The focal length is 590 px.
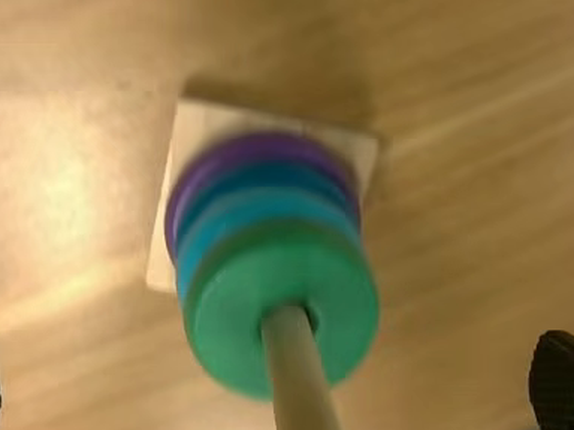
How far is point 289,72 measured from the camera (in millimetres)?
243

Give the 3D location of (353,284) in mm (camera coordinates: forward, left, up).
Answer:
(180, -20, -21)

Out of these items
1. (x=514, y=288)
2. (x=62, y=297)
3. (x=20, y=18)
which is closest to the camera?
(x=20, y=18)

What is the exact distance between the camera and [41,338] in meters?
0.275

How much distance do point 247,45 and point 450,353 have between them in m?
0.188

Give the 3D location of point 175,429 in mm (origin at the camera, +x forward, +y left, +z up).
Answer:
(305, 57, -109)

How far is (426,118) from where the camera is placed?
26.0cm

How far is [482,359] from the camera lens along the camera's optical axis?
316 mm

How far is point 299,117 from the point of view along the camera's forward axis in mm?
251

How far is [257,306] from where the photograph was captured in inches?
6.91

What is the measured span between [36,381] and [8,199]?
0.095 m

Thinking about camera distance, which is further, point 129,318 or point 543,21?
point 129,318

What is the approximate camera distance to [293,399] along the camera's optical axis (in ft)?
0.465

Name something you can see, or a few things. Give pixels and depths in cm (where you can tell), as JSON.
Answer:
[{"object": "dark green ring", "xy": [230, 321]}, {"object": "peg", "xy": [307, 417], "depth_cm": 13.7}]

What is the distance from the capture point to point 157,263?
260mm

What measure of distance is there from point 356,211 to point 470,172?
7.2 centimetres

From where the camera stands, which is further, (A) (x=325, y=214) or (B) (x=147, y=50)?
(B) (x=147, y=50)
